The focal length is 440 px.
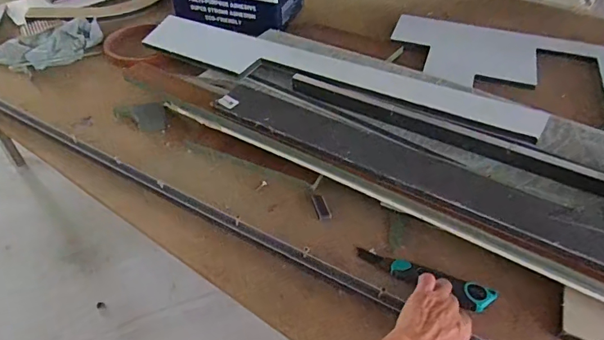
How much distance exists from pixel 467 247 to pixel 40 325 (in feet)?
3.545

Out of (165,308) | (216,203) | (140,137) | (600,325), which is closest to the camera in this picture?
(600,325)

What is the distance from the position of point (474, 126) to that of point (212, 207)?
43.5 centimetres

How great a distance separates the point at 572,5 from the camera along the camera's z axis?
44.53 inches

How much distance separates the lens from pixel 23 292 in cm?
118.1

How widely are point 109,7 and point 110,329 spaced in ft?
2.683

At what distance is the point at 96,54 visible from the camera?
3.212ft

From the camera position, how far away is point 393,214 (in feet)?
2.176

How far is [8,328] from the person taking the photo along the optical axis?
1.117 meters

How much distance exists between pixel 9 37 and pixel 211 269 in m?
0.791

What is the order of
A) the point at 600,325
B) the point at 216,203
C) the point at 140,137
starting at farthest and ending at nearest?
the point at 140,137
the point at 216,203
the point at 600,325

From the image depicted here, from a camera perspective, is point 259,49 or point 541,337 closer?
point 541,337

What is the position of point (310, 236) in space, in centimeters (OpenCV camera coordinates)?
(1.3, 10.0, 66.0)

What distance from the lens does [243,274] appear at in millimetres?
617

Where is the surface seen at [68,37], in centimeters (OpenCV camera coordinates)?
(-52.8, -29.9, 98.8)

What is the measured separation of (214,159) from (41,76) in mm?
472

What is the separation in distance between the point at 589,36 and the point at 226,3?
3.144 ft

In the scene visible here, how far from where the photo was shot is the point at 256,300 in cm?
59.4

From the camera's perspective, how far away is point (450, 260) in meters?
0.611

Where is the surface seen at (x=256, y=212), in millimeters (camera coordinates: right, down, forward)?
(-73, 67, 691)

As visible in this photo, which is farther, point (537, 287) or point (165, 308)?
point (165, 308)

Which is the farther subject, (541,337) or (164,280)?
(164,280)

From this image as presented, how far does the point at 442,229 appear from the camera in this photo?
628 millimetres
